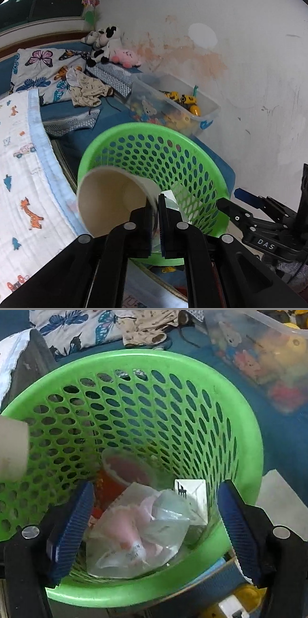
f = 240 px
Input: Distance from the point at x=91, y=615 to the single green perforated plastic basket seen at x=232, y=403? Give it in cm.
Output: 30.0
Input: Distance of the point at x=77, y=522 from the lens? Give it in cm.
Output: 9.6
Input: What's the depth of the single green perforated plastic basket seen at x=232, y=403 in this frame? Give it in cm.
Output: 20.4
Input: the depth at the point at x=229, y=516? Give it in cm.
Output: 10.4
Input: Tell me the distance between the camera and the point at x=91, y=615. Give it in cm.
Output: 26.6
